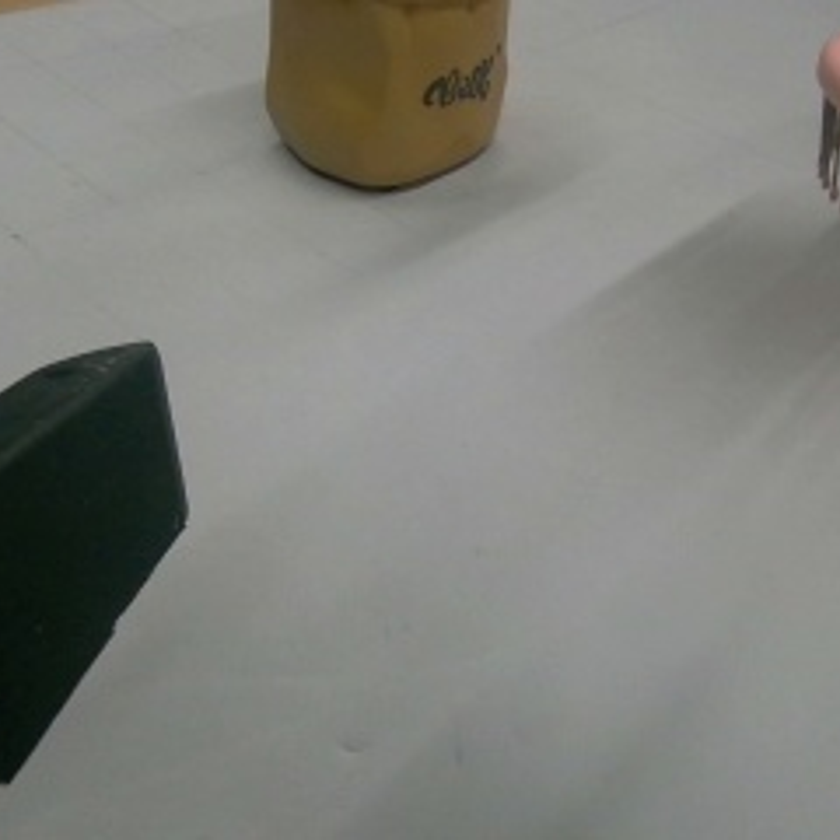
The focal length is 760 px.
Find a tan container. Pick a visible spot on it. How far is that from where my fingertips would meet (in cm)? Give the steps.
Where the fingertips would meet: pixel (552, 387), depth ≈ 10.8 cm
Tan container: pixel (386, 75), depth ≈ 23.0 cm
Ahead = object depth - fingertip depth = 23.0 - 10.8 = 12.2 cm
Right of the fingertips ≈ -4.5 cm
Down from the fingertips ≈ -10.0 cm
Distance = √(ahead² + right² + down²) = √(12.2² + (-4.5)² + (-10.0)²) = 16.4 cm
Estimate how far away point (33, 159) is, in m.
0.247
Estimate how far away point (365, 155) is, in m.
0.245
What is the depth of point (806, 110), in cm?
35.7
